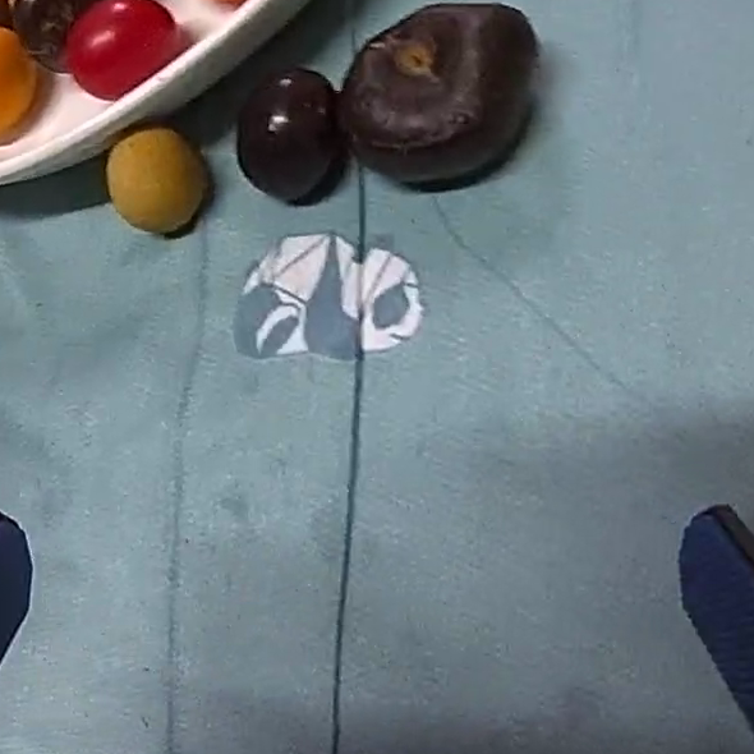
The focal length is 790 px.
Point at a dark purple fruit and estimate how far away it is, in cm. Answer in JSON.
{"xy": [436, 96], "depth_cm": 16.6}
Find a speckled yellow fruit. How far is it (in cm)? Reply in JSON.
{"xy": [152, 165], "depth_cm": 19.0}
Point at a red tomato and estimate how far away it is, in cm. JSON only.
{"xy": [124, 38], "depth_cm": 20.1}
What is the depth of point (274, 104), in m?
0.181
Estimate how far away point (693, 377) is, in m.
0.143
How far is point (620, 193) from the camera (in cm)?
16.3
